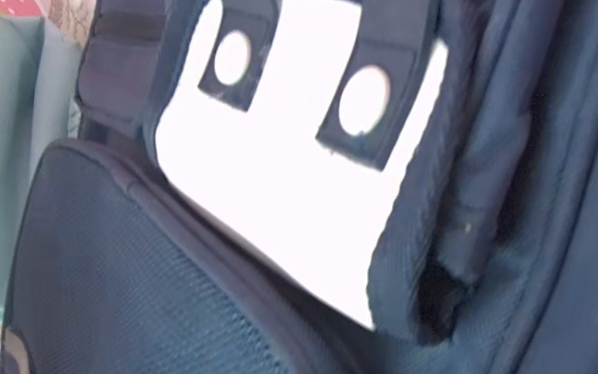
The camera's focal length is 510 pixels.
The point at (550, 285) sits 7cm from the camera.
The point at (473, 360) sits 8cm from the camera.
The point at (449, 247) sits 8cm from the camera.
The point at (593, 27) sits 7cm from the camera.
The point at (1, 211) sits 45cm from the camera.
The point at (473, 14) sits 9cm from the camera.
